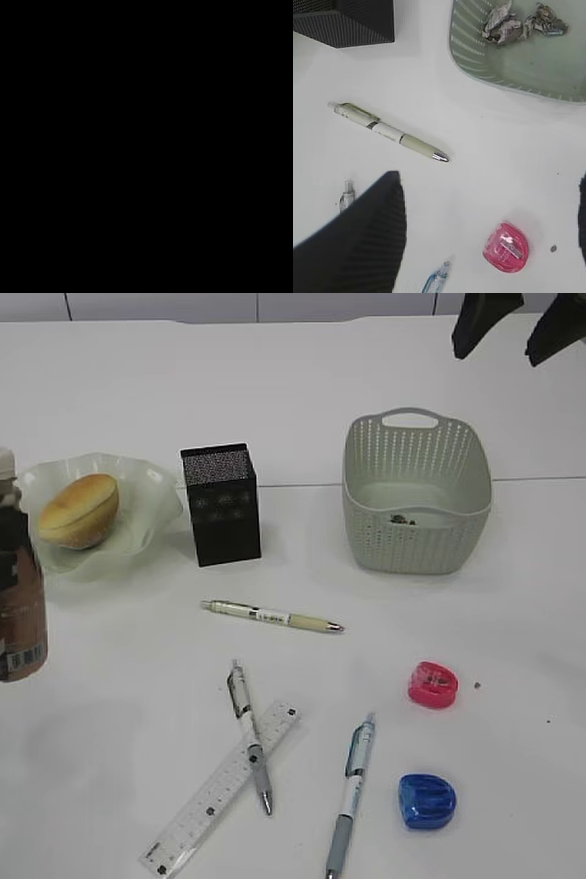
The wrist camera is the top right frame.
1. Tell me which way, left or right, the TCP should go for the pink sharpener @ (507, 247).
right
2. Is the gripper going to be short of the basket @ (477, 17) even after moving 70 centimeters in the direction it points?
nope
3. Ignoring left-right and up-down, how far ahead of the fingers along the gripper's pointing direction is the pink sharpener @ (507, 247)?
17.7 centimeters
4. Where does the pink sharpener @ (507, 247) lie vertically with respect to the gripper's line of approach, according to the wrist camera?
down 20.8 centimeters
